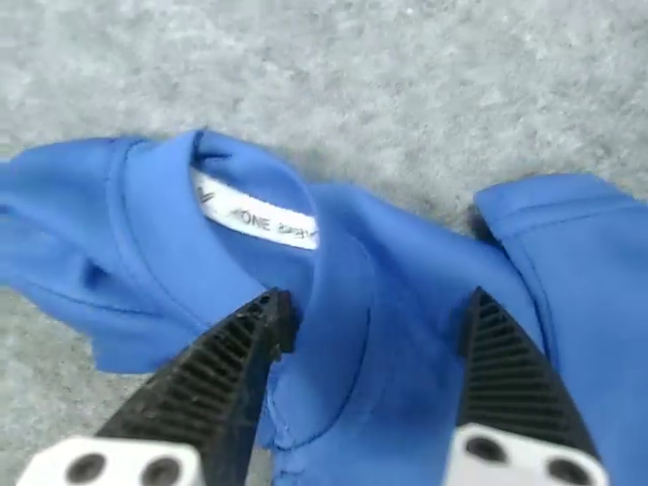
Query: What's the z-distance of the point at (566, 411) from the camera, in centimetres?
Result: 8.2 centimetres
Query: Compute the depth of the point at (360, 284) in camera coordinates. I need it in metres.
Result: 0.147 metres
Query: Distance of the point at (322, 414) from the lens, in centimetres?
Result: 14.2 centimetres
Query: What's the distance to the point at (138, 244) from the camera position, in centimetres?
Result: 15.0 centimetres
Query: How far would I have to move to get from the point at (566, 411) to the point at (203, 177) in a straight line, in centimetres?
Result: 11.7 centimetres
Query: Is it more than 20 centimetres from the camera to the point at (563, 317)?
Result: Nope
